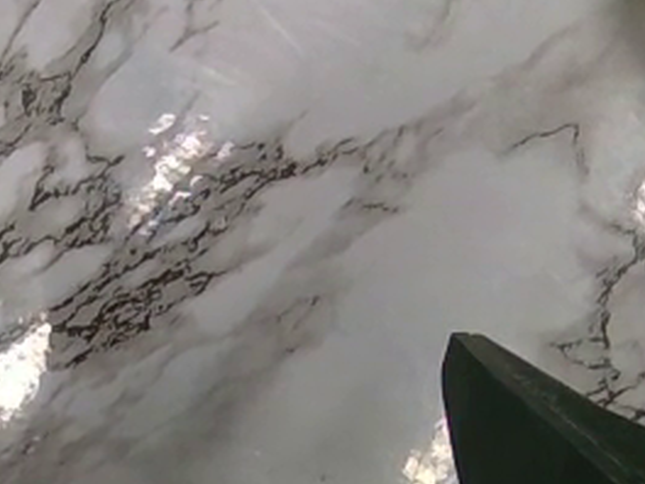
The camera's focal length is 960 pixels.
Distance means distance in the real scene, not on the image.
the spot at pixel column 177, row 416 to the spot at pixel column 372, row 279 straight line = 5.2cm
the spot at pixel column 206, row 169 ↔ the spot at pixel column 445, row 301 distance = 5.9cm
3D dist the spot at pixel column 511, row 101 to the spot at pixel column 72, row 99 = 9.5cm
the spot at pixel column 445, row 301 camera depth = 21.2cm
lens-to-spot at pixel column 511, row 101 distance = 21.0cm
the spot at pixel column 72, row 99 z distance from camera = 20.4cm
